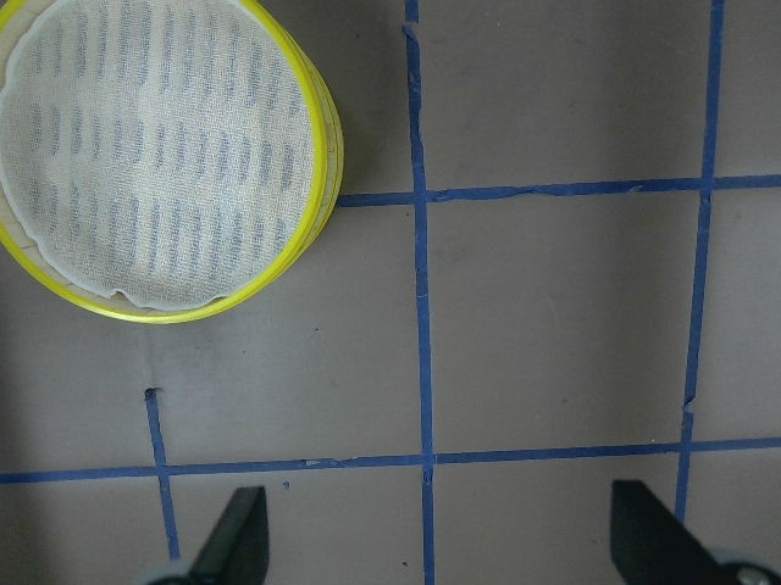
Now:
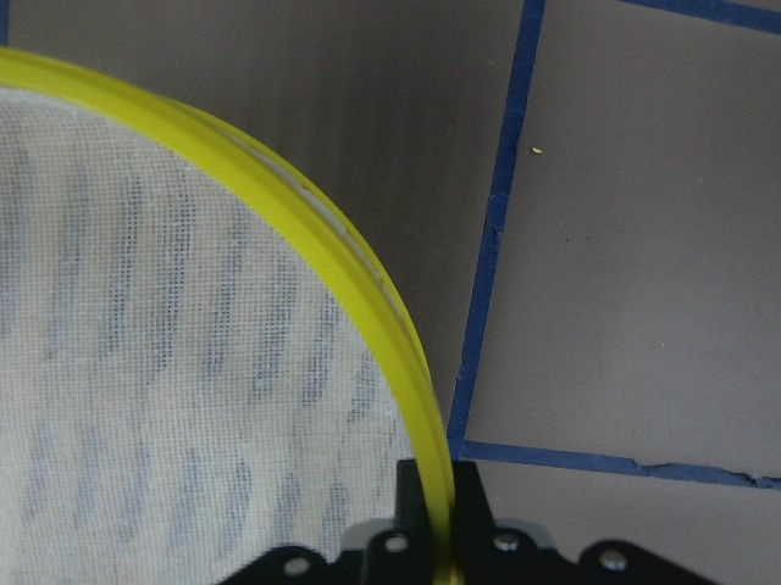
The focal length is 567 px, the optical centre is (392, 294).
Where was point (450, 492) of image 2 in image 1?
on the gripper
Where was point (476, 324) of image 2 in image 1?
[714, 95]
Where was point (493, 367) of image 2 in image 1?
[728, 123]
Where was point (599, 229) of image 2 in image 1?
out of view
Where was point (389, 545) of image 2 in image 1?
on the gripper
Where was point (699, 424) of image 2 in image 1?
out of view
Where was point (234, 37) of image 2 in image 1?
out of view
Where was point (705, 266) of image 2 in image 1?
out of view
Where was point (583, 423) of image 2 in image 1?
out of view
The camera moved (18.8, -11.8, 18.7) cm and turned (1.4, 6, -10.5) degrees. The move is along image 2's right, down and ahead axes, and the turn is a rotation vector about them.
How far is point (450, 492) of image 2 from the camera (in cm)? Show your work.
Match in image 1: it moves with the camera, so can't triangulate
Estimated depth ≈ 13.5 cm
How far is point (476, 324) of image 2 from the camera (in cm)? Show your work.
Match in image 1: (714, 95)
Lens distortion: small
Without the rotation = (714, 95) rotated by (-1.4, -6, 10.5) degrees = (665, 173)
Parallax in x = 665 − 476 = 189 px
Pixels from centre = 665 − 392 = 273 px
Depth = (focal length × move right − pixels from centre × move ahead) ÷ parallax = (567 × 18.8 − 273 × 18.7) ÷ 189 = (10659.6 − 5105.1) ÷ 189 = 5554.5 ÷ 189 = 29.4 cm
